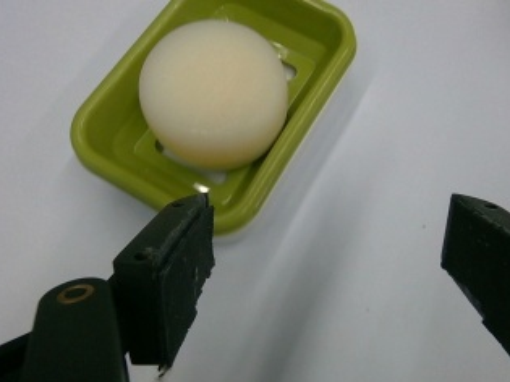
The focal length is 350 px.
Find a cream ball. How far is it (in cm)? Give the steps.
Position in the image: (216, 91)
Opposite edges: (140, 93), (289, 93)
Size in the image = 289 - 140 = 149 px
Real size ≈ 6.5 cm
Distance from the camera = focal length × real size / size in the image = 350 × 6.5 / 149 = 15.3 cm
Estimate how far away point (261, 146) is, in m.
0.16
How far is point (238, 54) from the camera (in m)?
0.16
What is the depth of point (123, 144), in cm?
17.3
